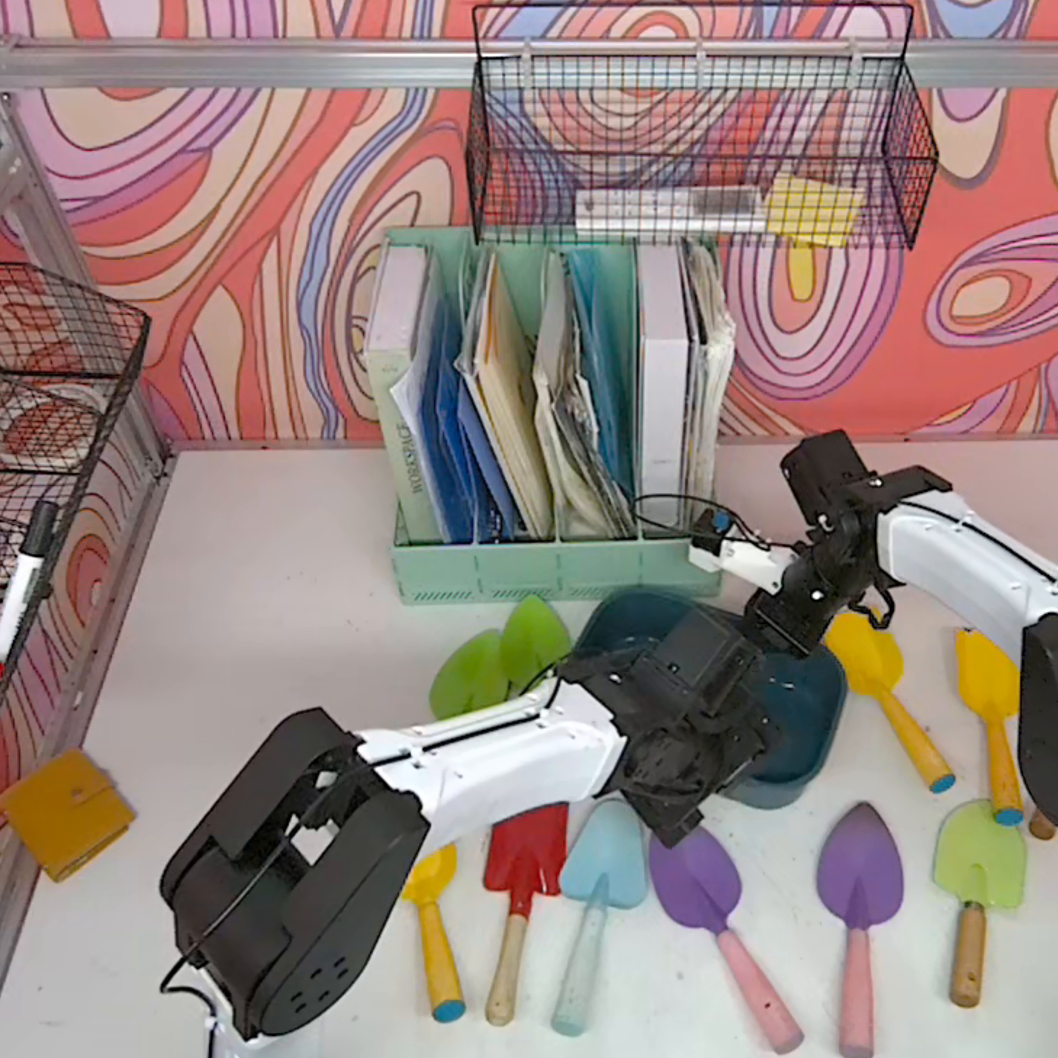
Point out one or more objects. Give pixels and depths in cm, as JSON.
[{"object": "yellow sticky note block", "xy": [70, 810], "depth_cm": 94.0}]
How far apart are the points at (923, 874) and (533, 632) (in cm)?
42.0
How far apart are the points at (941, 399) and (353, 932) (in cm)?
96.3
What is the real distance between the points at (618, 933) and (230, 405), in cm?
74.5
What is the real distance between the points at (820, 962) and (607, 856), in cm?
19.3
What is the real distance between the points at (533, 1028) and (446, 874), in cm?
14.6
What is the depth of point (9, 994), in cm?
85.5
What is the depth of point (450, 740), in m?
0.56
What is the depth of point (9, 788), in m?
0.94
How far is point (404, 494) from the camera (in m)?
1.06
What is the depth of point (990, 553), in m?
0.69
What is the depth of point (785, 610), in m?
0.93
